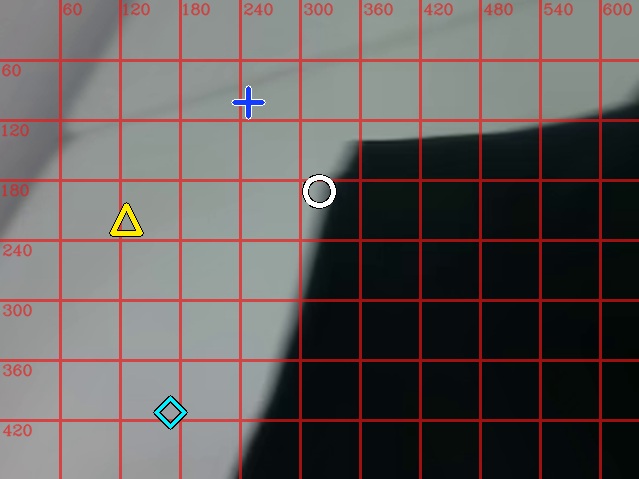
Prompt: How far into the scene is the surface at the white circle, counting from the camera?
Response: 54.2 cm

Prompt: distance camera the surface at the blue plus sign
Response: 65.2 cm

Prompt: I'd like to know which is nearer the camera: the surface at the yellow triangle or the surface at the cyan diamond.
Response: the surface at the cyan diamond

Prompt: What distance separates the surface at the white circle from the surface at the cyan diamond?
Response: 10.7 cm

